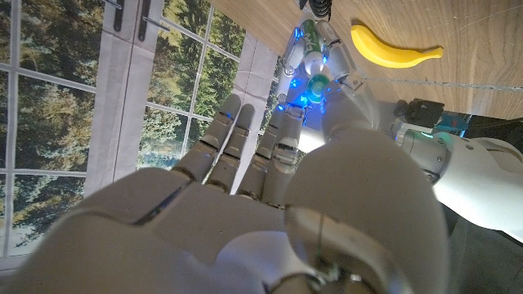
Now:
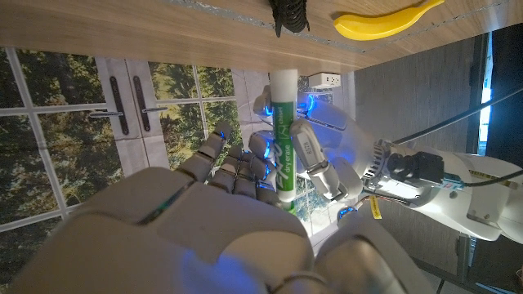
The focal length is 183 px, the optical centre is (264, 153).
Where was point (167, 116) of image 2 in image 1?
[166, 38]
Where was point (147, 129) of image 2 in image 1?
[141, 38]
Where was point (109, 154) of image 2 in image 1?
[89, 40]
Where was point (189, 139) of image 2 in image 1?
[180, 73]
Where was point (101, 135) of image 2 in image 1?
[89, 15]
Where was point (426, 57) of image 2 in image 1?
hidden
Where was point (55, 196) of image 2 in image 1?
[11, 49]
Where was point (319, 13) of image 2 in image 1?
[343, 12]
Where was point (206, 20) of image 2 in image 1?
out of view
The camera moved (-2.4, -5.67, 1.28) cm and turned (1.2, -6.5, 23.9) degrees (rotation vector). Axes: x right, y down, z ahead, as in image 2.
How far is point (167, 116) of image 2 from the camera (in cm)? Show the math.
Match in image 1: (166, 38)
Lens distortion: small, but non-square pixels can throw off triangulation
Depth: about 49.0 cm
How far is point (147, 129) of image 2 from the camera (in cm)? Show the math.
Match in image 1: (141, 38)
Lens distortion: small, but non-square pixels can throw off triangulation
Depth: about 46.6 cm
